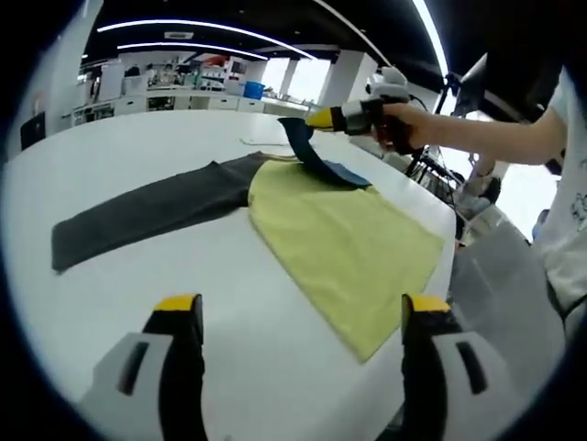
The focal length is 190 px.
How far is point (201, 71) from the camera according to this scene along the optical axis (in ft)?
12.111

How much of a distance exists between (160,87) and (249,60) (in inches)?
148.95

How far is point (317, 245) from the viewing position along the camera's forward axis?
0.247 m

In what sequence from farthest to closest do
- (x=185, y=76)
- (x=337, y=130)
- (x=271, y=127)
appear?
(x=185, y=76), (x=271, y=127), (x=337, y=130)

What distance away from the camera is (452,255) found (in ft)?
1.177

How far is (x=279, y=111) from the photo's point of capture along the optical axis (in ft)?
8.777

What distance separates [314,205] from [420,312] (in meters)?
0.254

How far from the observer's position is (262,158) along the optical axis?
424 millimetres

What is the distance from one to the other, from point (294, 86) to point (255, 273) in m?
6.619

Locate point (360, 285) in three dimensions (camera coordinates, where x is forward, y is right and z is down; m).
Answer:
(0.214, 0.071, 0.079)

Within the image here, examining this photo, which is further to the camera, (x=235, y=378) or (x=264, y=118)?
(x=264, y=118)

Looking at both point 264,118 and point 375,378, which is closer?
point 375,378

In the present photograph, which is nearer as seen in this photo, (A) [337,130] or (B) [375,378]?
(B) [375,378]

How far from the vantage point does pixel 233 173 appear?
13.12 inches

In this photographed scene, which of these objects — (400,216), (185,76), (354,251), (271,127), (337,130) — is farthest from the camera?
(185,76)

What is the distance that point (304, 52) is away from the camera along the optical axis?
4.351 meters

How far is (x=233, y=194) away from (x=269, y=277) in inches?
5.46

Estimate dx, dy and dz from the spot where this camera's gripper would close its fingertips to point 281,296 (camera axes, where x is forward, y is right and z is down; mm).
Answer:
(55, -17, 25)

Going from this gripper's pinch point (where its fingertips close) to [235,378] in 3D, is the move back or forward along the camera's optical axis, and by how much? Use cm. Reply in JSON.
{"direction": "back", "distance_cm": 2.1}

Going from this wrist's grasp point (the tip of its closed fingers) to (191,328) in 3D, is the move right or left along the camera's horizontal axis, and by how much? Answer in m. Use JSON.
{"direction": "left", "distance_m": 0.047}

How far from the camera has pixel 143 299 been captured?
120mm

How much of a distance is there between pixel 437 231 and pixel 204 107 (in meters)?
2.501

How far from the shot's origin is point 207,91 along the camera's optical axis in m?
2.089

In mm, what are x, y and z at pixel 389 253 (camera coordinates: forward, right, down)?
(283, 139, 55)

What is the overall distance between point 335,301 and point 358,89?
4853mm

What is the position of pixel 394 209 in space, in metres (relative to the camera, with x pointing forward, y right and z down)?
(0.428, 0.224, -0.020)

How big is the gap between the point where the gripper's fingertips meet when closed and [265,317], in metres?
0.057
